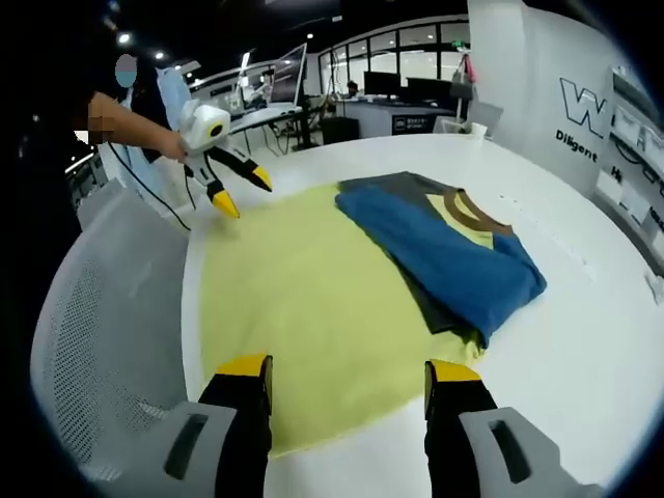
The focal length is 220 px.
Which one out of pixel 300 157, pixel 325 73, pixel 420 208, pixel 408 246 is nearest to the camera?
pixel 408 246

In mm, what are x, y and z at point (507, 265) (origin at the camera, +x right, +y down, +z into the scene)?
(196, 6, 211)

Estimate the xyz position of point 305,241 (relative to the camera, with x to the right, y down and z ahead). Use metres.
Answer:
(-0.052, -0.024, 0.286)

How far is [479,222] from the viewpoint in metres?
0.28

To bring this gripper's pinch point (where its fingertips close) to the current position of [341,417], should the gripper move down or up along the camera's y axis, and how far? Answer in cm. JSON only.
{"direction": "down", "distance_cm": 6.5}

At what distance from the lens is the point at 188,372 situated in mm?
157

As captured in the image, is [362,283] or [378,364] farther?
[362,283]

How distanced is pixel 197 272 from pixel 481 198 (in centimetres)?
50.3

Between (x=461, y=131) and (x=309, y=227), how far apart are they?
93.27 inches

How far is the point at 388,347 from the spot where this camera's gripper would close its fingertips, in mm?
60

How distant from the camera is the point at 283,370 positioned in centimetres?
16.6

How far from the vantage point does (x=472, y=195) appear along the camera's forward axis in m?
0.36

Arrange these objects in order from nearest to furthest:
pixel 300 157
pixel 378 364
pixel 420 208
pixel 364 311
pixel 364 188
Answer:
pixel 378 364
pixel 364 311
pixel 420 208
pixel 364 188
pixel 300 157

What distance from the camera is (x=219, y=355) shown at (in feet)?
0.57

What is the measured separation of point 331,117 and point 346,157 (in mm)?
2452

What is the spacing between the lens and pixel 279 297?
22.4 cm

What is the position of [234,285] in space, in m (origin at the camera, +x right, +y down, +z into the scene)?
(-0.131, 0.031, 0.238)

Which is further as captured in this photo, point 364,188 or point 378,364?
point 364,188

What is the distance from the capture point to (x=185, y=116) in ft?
0.67

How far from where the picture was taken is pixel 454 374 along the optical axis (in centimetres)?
8.5

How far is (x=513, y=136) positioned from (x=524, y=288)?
8.055 ft

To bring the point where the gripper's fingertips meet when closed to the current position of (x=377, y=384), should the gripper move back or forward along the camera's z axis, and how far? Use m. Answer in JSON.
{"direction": "forward", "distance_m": 0.027}

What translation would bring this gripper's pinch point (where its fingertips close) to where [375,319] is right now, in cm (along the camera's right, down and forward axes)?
(1.7, 0.0, 7.2)

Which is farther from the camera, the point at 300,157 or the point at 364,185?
the point at 300,157

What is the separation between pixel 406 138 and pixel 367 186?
469mm

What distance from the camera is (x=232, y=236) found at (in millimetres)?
311

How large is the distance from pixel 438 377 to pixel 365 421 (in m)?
0.09
